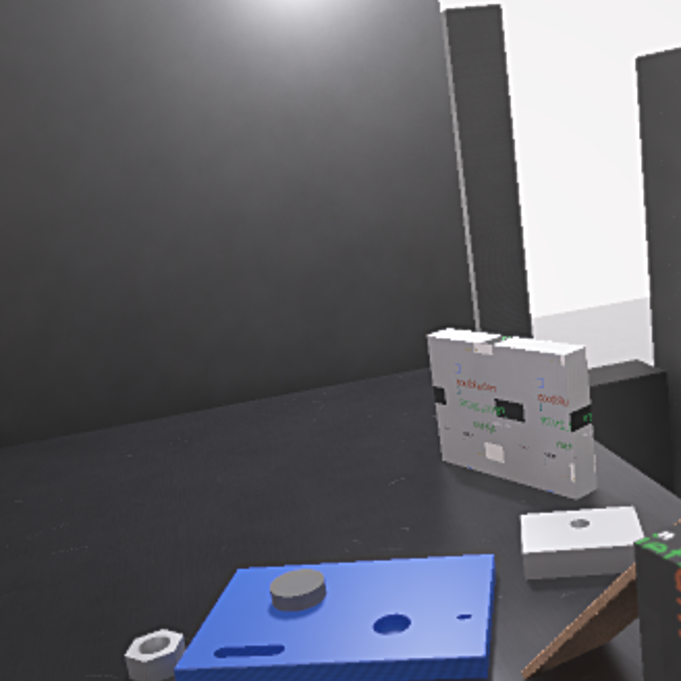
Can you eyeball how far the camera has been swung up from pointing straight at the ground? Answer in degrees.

78

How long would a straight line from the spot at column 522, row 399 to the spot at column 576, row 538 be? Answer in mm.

131

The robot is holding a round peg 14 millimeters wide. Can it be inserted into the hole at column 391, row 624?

Yes

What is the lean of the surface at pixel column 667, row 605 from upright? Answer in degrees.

0

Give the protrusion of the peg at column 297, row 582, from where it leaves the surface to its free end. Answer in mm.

9

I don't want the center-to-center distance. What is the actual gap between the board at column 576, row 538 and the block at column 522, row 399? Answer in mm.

53

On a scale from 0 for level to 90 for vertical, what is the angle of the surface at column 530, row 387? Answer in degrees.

90

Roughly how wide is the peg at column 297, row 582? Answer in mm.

30

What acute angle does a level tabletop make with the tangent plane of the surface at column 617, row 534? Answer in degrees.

1

